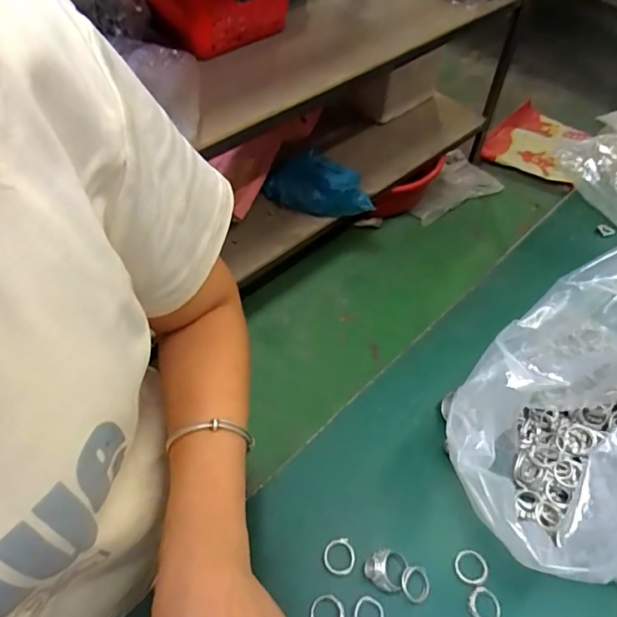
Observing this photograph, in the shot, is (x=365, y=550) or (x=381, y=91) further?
(x=381, y=91)

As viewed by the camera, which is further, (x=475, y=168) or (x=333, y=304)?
(x=475, y=168)

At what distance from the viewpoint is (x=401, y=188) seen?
1.34 meters

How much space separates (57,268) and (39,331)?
0.03 m

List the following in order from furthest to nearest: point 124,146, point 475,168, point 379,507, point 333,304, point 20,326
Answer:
1. point 475,168
2. point 333,304
3. point 379,507
4. point 124,146
5. point 20,326

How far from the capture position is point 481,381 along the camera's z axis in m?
0.31

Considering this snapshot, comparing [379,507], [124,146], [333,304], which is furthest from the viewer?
[333,304]

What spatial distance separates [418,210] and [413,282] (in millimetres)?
316

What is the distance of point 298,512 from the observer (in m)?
0.36

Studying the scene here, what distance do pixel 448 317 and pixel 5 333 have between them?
38.0 centimetres

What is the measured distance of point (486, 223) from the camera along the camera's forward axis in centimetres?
151.2

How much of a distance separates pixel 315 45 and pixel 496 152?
92.5 cm

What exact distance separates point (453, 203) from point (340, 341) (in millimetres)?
647

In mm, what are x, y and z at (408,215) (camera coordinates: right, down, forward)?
(322, -298, 1524)

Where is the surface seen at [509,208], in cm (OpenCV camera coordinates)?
(64.6, -32.1, 153.0)

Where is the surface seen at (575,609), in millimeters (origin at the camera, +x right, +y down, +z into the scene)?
(183, 206, 325)

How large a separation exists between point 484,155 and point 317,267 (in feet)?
2.56

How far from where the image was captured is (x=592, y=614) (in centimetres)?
32.3

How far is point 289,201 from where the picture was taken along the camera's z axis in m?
1.30

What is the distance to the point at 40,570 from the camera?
20.2 centimetres

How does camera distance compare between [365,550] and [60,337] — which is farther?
[365,550]

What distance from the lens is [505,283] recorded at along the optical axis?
19.37 inches

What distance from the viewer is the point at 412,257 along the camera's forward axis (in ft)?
4.74
